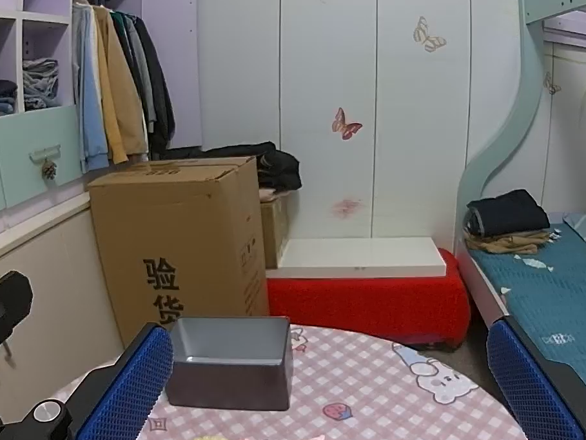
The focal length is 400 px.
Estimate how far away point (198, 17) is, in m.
1.530
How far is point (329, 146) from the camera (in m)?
1.686
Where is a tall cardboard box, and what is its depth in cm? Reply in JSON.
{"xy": [176, 229], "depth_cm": 102.9}
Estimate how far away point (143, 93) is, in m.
1.359
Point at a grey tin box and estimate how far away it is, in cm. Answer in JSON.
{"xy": [212, 378], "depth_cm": 39.0}
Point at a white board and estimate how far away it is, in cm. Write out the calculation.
Pixel: (327, 72)
Edges: (280, 74), (375, 74)
Apparent span = 375 - 280 = 95 px
Physical span ~ 39.7 cm
Depth = focal length * physical span / apparent span = 400 * 39.7 / 95 = 167.2 cm
